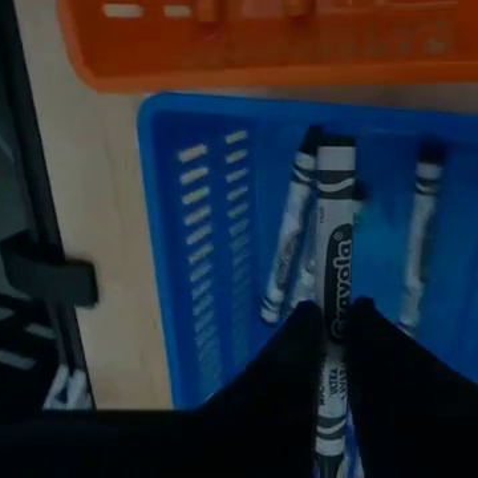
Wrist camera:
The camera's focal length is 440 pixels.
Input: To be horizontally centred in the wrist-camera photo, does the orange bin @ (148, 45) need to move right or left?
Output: right
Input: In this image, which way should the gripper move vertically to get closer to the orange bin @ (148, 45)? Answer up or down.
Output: up
